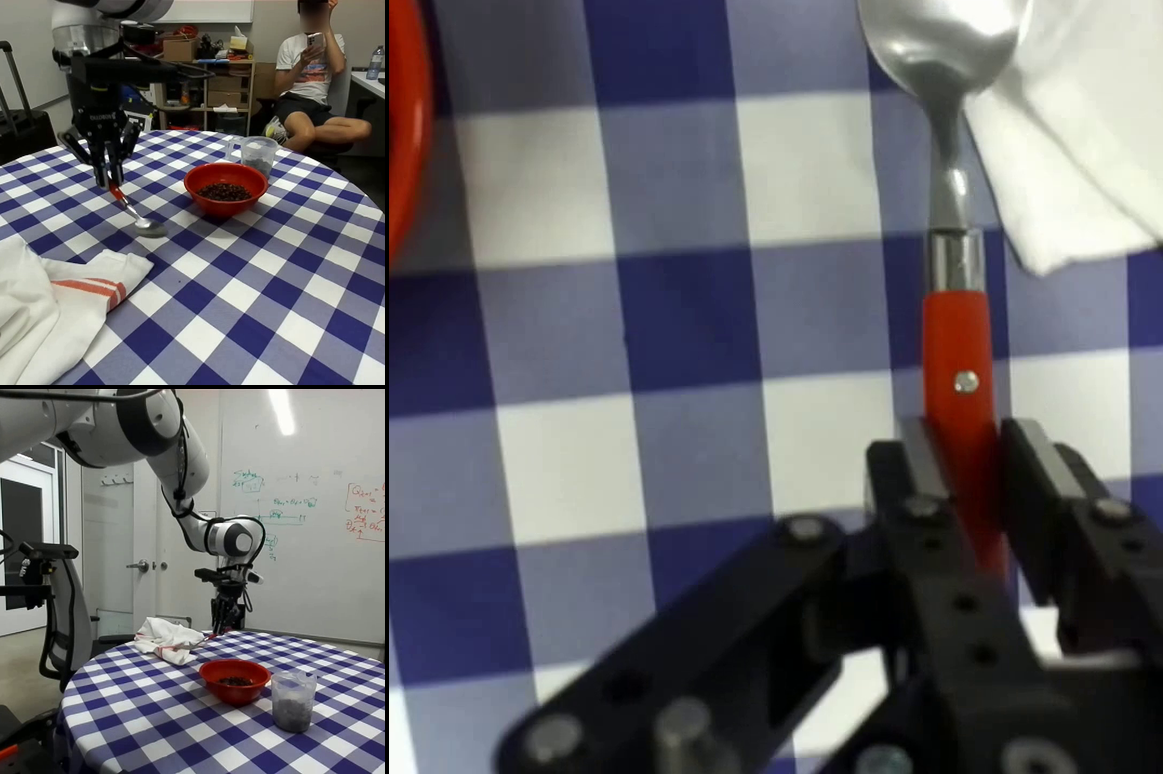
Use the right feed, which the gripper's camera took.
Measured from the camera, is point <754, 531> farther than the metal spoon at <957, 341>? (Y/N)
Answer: Y.
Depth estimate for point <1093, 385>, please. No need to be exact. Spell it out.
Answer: Two hundred fifty-four millimetres.
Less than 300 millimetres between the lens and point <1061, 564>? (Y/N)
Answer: Y.
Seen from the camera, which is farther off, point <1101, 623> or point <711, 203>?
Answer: Point <711, 203>.
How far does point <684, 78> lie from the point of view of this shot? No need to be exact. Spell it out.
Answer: Two hundred thirty millimetres.
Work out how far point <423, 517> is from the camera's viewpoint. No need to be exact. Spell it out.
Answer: Two hundred forty-five millimetres.
